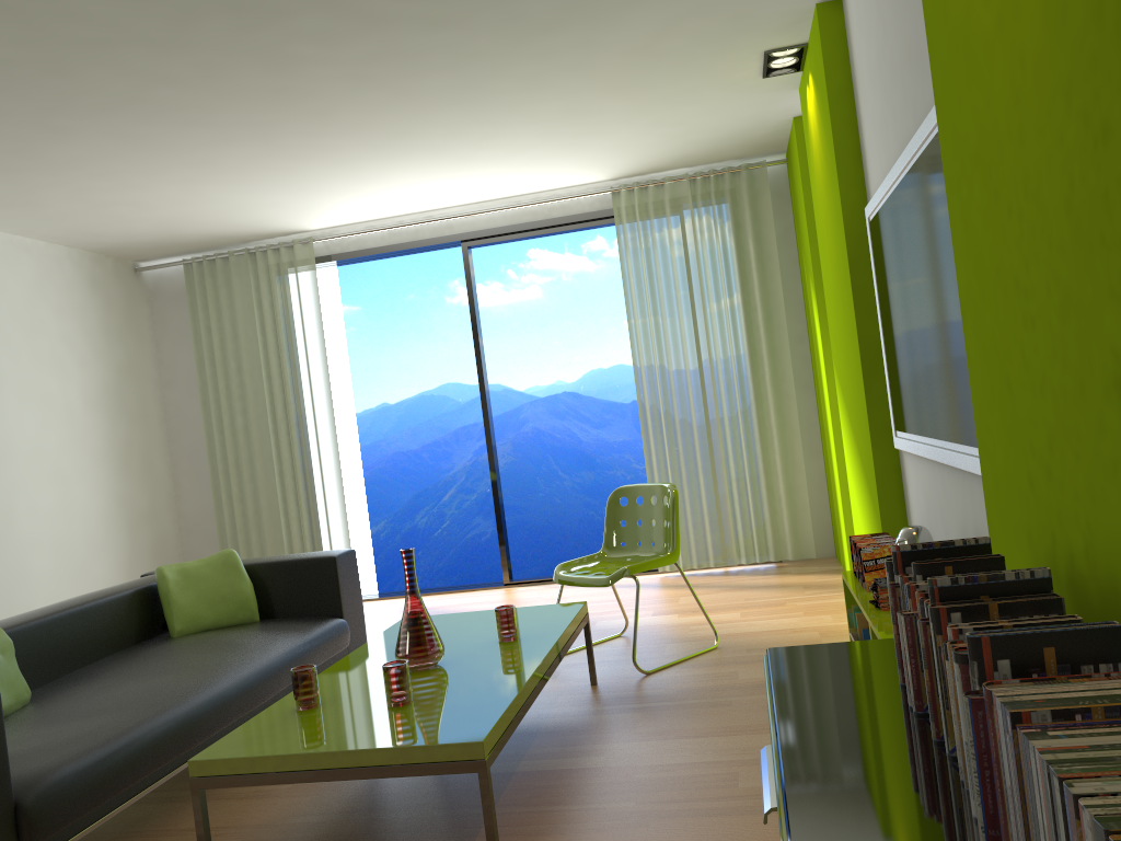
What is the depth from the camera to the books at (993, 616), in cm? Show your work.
Edge pixels: (961, 599), (961, 748)
True size parallel to the image plane ≈ 20.5 cm
Size in pixels = 748 - 599 = 149 px
Focal length ≈ 970 px
Distance from the camera = focal length · true size / size in pixels = 970 · 20.5 / 149 = 133.5 cm
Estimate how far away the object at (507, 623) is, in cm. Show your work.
Edge pixels: (505, 604), (509, 642)
True size parallel to the image plane ≈ 13.8 cm
Size in pixels = √((509 - 505)² + (642 - 604)²) = 38 px
Distance from the camera = focal length · true size / size in pixels = 970 · 13.8 / 38 = 352.3 cm
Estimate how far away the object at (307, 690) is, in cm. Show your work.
Edge pixels: (303, 664), (308, 710)
True size parallel to the image plane ≈ 13.9 cm
Size in pixels = √((308 - 303)² + (710 - 664)²) = 46 px
Distance from the camera = focal length · true size / size in pixels = 970 · 13.9 / 46 = 293.1 cm
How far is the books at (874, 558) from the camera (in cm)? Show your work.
Edge pixels: (869, 533), (869, 590)
True size parallel to the image plane ≈ 21.0 cm
Size in pixels = 590 - 533 = 57 px
Distance from the camera = focal length · true size / size in pixels = 970 · 21.0 / 57 = 357.4 cm
